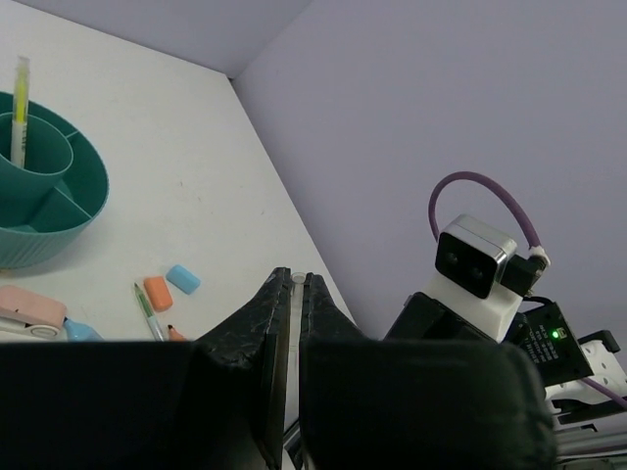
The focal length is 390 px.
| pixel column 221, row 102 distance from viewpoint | 32.6 inches |
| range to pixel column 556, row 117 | 25.2 inches |
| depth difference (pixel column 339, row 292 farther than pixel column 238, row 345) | 29.8 inches |
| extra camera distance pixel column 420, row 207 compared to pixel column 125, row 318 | 13.2 inches |
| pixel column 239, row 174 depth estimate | 29.4 inches |
